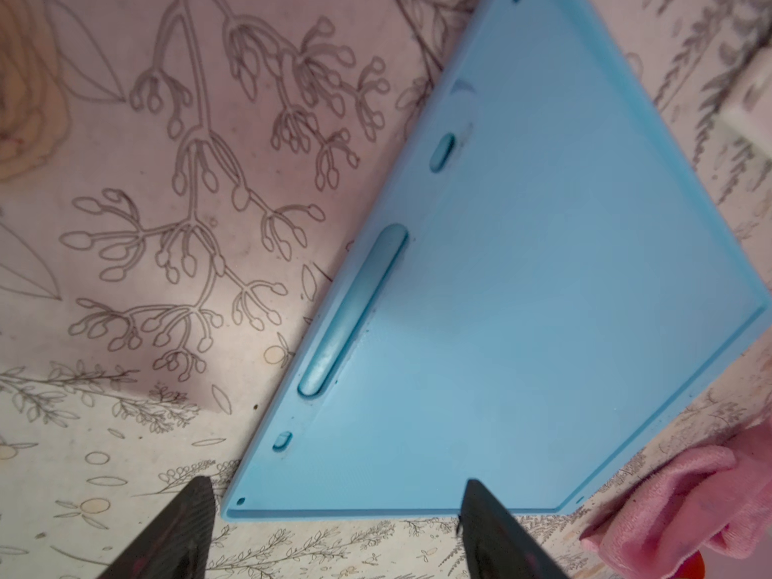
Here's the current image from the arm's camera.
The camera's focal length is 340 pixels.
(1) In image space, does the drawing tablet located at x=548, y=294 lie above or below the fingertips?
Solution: Above
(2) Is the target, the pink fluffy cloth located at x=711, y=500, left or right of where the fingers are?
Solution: Right
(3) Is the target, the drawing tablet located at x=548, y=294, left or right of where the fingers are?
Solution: Right
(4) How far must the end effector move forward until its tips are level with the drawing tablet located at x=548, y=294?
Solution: 0.059 meters
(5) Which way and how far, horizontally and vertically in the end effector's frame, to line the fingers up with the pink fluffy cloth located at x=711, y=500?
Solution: Right: 0.325 meters and down: 0.195 meters
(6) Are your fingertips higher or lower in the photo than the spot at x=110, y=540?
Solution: Higher
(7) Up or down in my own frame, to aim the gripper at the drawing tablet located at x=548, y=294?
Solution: Up
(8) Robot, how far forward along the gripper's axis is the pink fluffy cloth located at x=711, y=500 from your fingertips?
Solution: 0.127 meters
